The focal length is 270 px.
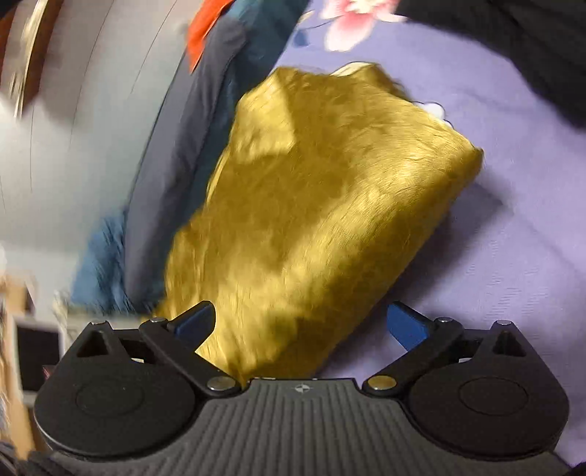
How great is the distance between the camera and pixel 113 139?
1178mm

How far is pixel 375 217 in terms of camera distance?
126 millimetres

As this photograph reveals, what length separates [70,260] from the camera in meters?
1.681

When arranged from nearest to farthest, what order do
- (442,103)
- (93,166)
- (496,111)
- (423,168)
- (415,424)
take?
(415,424) < (423,168) < (496,111) < (442,103) < (93,166)

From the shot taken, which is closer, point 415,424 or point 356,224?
point 415,424

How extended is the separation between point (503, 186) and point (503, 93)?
0.235 feet

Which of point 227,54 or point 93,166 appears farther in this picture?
point 93,166

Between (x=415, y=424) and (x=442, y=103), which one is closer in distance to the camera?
(x=415, y=424)

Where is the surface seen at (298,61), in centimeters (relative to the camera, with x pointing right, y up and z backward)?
(-0.3, 24.2, -30.9)

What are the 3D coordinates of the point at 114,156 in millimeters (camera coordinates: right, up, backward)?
(-1091, 492, -1264)

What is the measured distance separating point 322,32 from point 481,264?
0.325 metres

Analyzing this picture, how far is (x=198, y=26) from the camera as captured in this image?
55.4 cm

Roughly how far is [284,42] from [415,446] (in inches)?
30.22

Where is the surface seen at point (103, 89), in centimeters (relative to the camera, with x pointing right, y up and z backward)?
(-98.0, 75.1, -92.1)

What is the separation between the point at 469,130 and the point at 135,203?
4.894 feet

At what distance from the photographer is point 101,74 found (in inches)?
33.68

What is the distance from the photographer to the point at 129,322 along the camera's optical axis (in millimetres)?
821

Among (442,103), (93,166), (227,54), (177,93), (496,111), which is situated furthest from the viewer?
(93,166)

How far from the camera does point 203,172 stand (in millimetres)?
800

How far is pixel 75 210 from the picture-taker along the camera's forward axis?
140.5 cm

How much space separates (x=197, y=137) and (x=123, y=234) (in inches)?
45.66

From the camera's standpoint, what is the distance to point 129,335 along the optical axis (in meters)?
0.077

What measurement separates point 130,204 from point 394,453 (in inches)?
68.73
